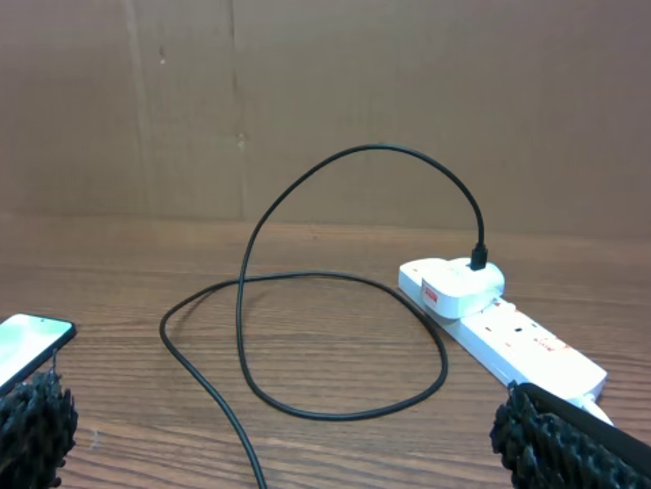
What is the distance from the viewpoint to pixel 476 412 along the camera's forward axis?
1.086 ft

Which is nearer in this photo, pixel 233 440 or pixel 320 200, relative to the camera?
pixel 233 440

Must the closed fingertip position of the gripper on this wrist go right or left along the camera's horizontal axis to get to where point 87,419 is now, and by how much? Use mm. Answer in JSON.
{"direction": "left", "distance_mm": 170}

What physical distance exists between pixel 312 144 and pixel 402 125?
0.120m

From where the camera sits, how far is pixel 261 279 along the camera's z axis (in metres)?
0.497

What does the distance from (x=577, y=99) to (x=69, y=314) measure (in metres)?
0.627

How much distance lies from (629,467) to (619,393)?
350 millimetres

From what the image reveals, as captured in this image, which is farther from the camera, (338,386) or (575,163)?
(575,163)

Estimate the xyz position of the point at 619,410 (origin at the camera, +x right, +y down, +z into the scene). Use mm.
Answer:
(216, 123, 337)

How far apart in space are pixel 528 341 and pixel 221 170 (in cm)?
44.4

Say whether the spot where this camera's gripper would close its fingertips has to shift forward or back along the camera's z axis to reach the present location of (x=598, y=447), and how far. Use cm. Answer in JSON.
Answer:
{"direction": "back", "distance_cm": 2.3}

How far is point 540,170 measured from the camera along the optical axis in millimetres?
587

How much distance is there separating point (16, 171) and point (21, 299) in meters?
0.304

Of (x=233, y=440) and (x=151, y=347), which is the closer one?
(x=233, y=440)

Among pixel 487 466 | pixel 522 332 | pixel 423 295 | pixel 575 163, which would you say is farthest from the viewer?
pixel 575 163

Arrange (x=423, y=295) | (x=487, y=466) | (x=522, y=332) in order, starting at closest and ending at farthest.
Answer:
(x=487, y=466) < (x=522, y=332) < (x=423, y=295)

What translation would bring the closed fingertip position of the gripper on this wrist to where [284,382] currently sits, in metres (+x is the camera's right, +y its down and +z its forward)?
(-0.027, 0.077, 0.259)

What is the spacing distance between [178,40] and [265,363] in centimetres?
43.3

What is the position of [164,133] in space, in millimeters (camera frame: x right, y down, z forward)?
(-228, -156, 608)

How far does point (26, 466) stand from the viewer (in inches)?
3.00

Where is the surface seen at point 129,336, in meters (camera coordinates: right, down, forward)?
(-0.184, 0.086, 0.400)

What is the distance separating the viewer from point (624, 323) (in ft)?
1.427

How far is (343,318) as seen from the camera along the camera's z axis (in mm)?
435

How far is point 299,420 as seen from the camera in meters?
0.321

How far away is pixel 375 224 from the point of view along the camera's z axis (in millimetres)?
636

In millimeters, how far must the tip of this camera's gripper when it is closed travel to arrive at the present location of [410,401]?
265

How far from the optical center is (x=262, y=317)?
43.4 centimetres
